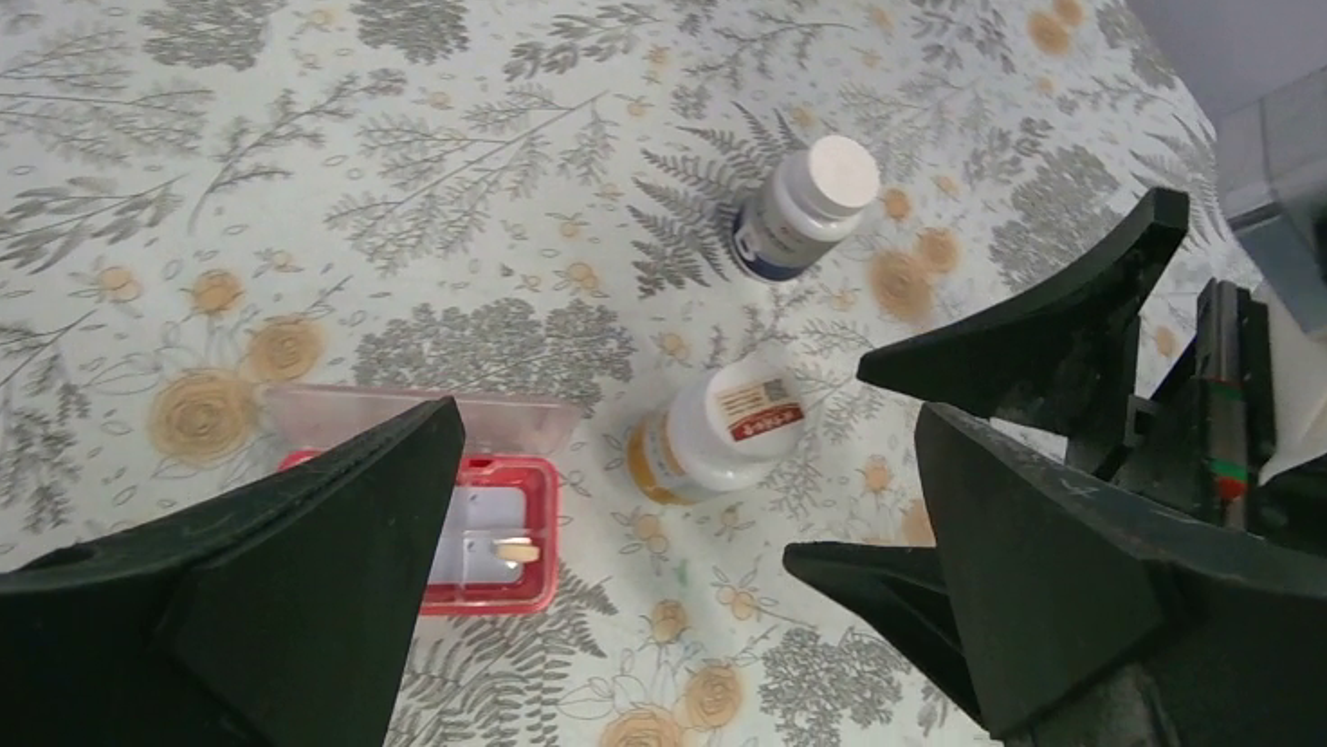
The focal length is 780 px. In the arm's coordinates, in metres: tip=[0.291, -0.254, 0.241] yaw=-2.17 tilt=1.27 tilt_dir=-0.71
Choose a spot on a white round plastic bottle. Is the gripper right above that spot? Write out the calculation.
White round plastic bottle: at (796, 219)
Spot straight below the gripper: (519, 537)
Gap right in the picture ≈ 0.113 m
Gap up in the picture ≈ 0.149 m
Picture right, in the arm's axes = (cos(yaw), sin(yaw)) = (cos(-2.17), sin(-2.17)) = (-0.564, -0.826)
Picture up, in the arm's axes = (-sin(yaw), cos(yaw)) = (0.826, -0.564)
Move = gap right × picture right + gap up × picture up = 0.113 × (-0.564, -0.826) + 0.149 × (0.826, -0.564) = (0.059, -0.177) m
New position = tip + move = (0.291, -0.254) + (0.059, -0.177) = (0.350, -0.431) m
Length of the move = √(0.059² + (-0.177)²) = 0.187 m
Lined up (within 0.02 m)? 0.187 ≥ 0.02, so no
